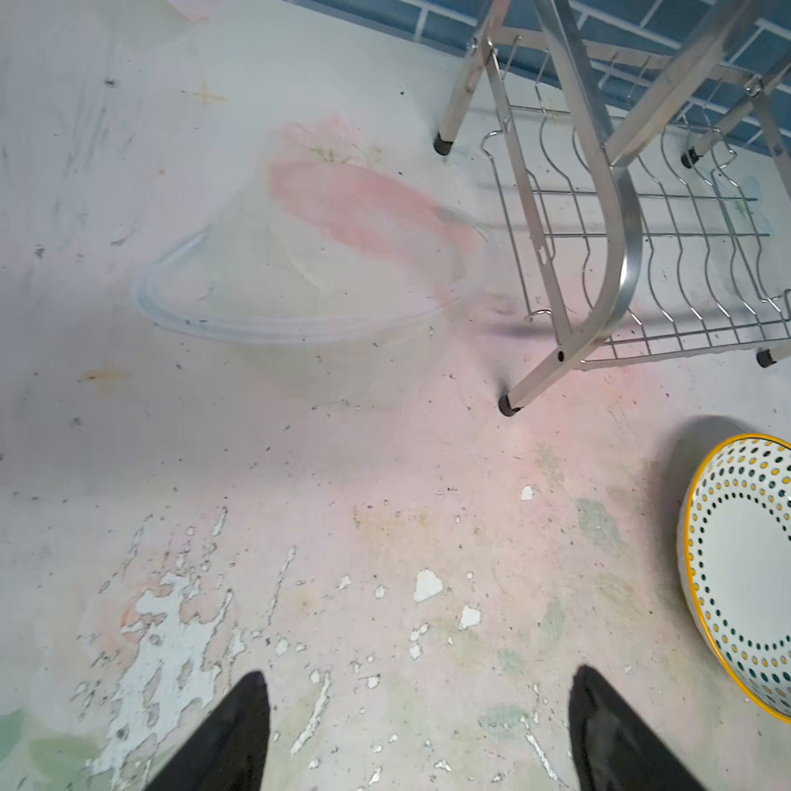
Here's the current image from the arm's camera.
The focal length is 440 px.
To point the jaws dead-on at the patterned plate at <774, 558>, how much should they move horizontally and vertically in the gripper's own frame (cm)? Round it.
right by 30, then down by 18
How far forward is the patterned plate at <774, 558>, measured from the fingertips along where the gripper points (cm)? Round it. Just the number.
23
